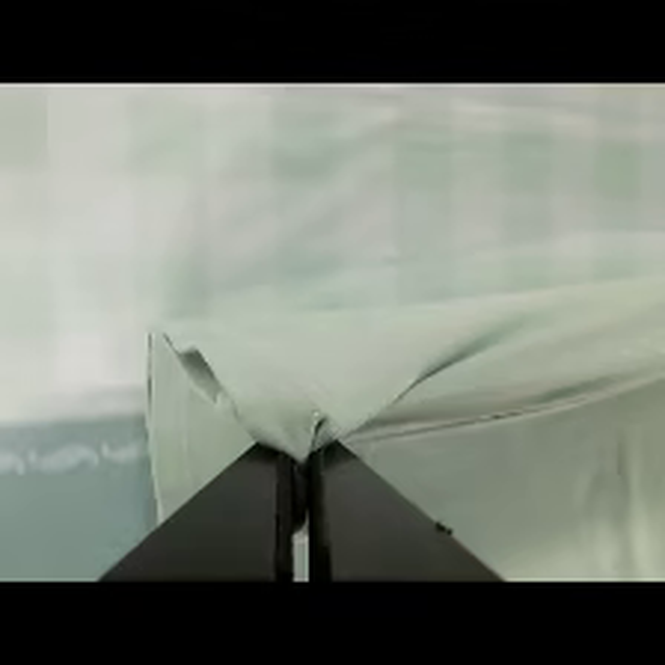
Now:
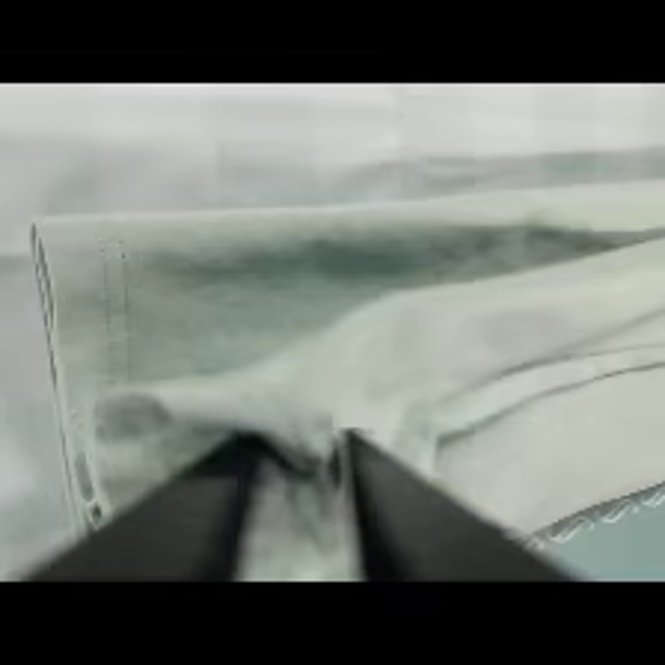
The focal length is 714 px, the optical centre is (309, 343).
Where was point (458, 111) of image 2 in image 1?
[444, 106]
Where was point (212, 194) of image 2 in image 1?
[271, 151]
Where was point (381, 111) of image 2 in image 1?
[388, 104]
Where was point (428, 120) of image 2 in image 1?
[422, 111]
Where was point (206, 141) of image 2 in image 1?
[270, 118]
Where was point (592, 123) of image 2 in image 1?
[552, 119]
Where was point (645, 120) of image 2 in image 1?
[599, 119]
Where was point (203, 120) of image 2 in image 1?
[269, 105]
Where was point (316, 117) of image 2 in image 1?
[342, 106]
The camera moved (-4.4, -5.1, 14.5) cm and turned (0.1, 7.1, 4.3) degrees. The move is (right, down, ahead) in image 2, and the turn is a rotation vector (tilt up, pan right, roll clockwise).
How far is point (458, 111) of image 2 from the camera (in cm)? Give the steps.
In image 1: (444, 106)
Lens distortion: small
Without the rotation = (444, 106) rotated by (-0.1, -7.1, -4.3) degrees = (336, 105)
Parallax in x = 336 - 458 = -122 px
Pixels from centre = 336 - 309 = 27 px
Depth = (focal length * move right - pixels from centre * move ahead) / parallax = (714 * (-4.4) - 27 * 14.5) / (-122) = (-3141.6 - 391.5) / (-122) = -3533.1 / (-122) = 29.0 cm
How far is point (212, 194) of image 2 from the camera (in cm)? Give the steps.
In image 1: (271, 151)
Lens distortion: small
Without the rotation = (271, 151) rotated by (-0.1, -7.1, -4.3) degrees = (167, 156)
Parallax in x = 167 - 212 = -45 px
Pixels from centre = 167 - 309 = -142 px
Depth = (focal length * move right - pixels from centre * move ahead) / parallax = (714 * (-4.4) - (-142) * 14.5) / (-45) = (-3141.6 - (-2059)) / (-45) = -1082.6 / (-45) = 24.1 cm
